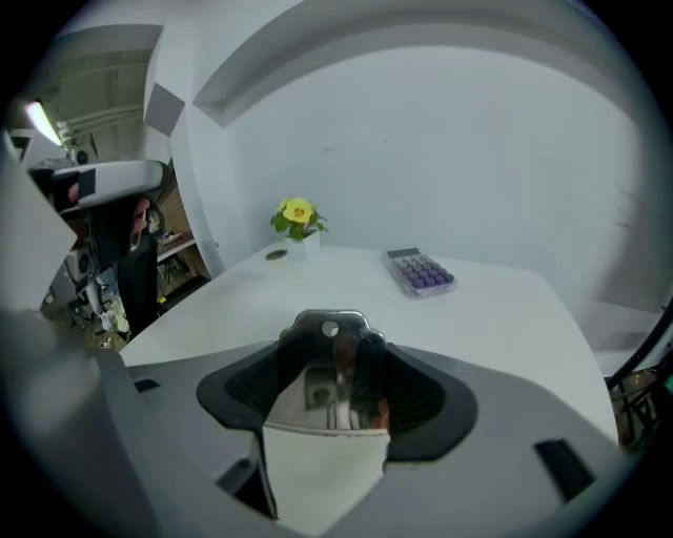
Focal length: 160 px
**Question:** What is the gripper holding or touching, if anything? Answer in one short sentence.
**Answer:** It doesn't appear to be holding or touching any object.

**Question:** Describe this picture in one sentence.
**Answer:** A wide fisheye view from a gripper shows a white table against a white wall, with a yellow flower in a white pot and a calculator-like object with round purple and pale buttons, while a cluttered room is visible to the left.

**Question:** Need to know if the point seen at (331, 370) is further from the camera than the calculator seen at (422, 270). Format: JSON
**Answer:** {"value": false}

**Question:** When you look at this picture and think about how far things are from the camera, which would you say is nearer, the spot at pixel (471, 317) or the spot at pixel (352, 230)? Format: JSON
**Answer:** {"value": "spot at pixel (471, 317)"}

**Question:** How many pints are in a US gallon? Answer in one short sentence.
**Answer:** There are eight pints in a US gallon.

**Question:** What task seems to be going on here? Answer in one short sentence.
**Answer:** The gripper seems to be facing a table with a couple of items on it, but the exact task isn't clear.

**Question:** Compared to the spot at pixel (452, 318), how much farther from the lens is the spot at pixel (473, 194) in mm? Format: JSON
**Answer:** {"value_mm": 123}

